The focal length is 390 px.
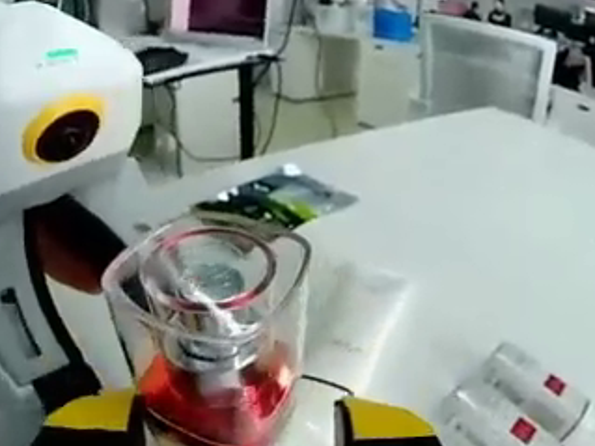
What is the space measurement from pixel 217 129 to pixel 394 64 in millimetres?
1482

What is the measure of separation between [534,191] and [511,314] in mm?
313

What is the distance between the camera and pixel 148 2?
150.36 inches

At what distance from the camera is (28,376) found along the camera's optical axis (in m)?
0.103

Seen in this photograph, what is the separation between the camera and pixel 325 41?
3350 millimetres

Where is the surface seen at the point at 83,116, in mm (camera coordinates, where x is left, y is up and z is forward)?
(61, 31, 99)

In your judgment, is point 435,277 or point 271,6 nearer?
point 435,277

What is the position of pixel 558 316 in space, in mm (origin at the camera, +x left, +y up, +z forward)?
(-243, -84, 298)

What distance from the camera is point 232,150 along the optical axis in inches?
82.60

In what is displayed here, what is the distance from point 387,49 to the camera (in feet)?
8.753

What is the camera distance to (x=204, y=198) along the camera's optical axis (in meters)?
0.447

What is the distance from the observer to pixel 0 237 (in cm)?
11.1

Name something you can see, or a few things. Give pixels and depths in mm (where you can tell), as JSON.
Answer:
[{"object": "bottle", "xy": [213, 329]}, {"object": "green packet", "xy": [269, 198], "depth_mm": 448}]

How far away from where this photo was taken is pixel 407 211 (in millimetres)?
448

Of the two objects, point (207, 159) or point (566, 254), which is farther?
point (207, 159)

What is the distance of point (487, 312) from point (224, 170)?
0.370m

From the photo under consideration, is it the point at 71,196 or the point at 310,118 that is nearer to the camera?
the point at 71,196

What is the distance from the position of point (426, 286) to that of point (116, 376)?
258 millimetres
